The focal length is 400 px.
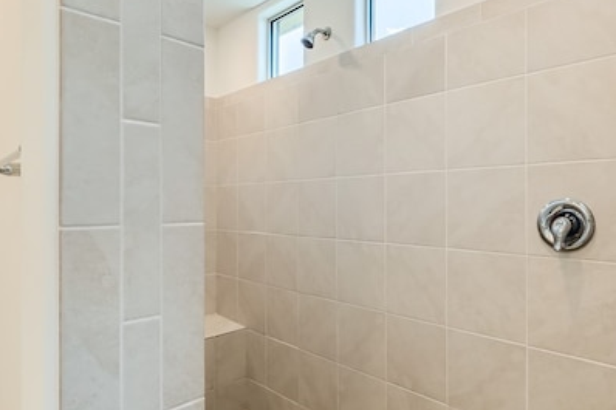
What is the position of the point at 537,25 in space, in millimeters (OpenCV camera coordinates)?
(732, -569, 1179)

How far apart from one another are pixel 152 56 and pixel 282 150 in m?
1.53

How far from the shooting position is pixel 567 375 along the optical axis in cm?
110

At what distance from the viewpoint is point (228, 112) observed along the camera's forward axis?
2658 mm

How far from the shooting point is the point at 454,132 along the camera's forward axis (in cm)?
140

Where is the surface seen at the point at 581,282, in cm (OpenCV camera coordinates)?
(81, 23, 107)

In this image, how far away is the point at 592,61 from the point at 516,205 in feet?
1.55

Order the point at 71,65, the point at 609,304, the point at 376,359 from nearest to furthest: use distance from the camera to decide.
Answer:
the point at 71,65 → the point at 609,304 → the point at 376,359

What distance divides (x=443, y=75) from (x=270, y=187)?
1177 mm

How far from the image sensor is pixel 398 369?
1.59 metres

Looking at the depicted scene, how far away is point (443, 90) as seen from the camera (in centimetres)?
144

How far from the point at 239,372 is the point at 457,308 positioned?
1.53 metres

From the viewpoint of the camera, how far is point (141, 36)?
2.21 feet

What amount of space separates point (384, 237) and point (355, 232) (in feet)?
0.55

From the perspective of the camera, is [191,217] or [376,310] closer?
[191,217]

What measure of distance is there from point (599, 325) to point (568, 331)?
9 centimetres

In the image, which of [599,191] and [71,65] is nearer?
[71,65]

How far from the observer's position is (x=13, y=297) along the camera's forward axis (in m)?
1.01

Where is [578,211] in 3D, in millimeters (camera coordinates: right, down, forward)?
(796, 18, 1070)

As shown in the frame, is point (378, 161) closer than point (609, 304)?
No

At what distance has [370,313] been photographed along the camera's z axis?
1707 millimetres

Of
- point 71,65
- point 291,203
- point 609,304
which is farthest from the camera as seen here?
point 291,203

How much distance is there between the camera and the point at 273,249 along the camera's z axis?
7.44 feet
